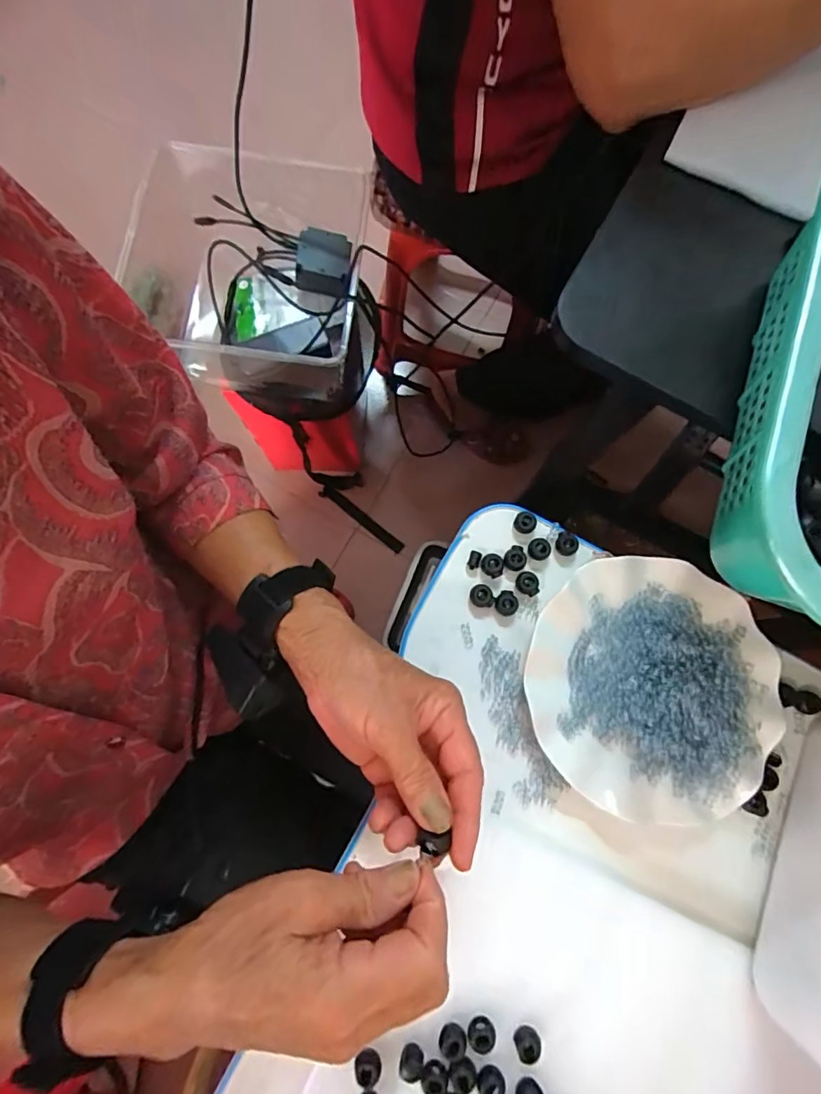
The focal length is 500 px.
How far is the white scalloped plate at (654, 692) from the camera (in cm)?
36.6
